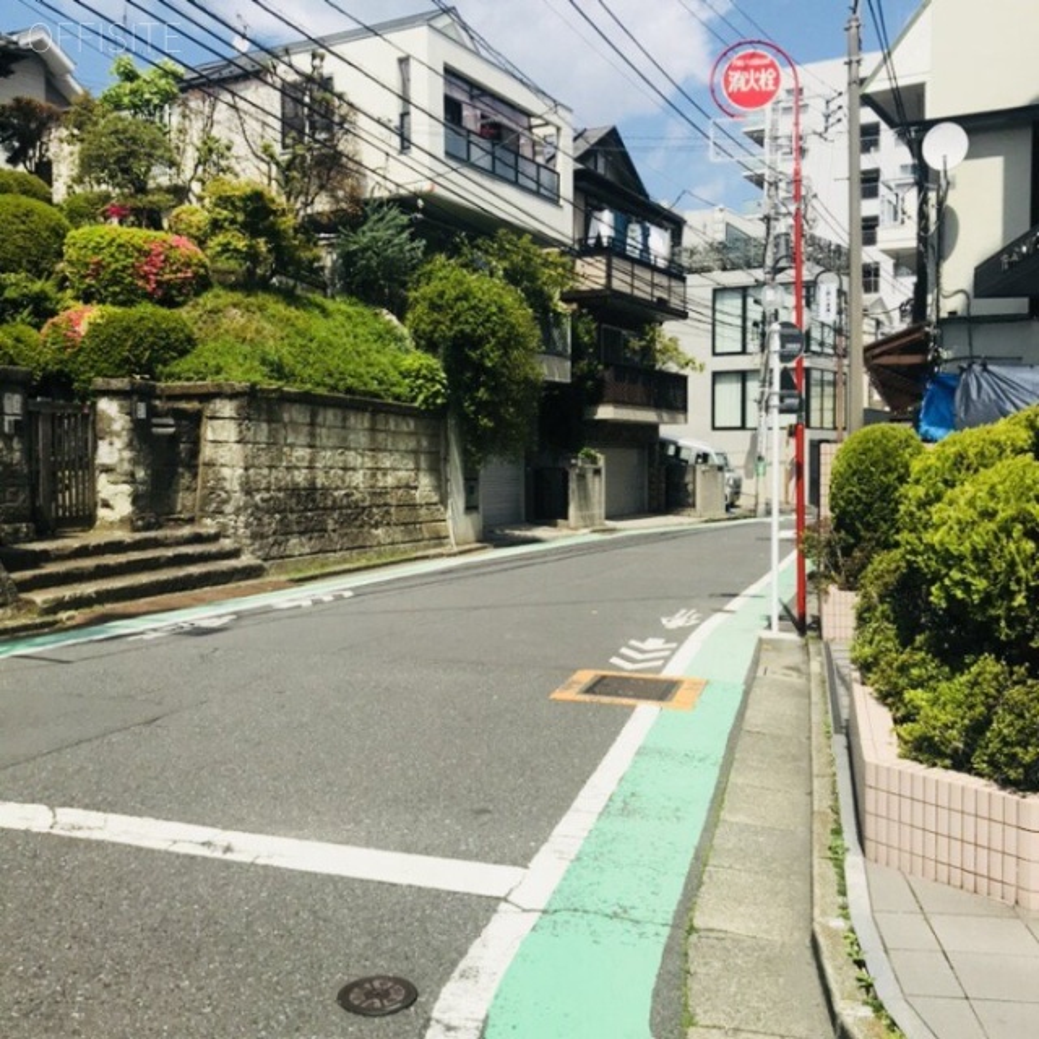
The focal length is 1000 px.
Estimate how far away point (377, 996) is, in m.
3.37
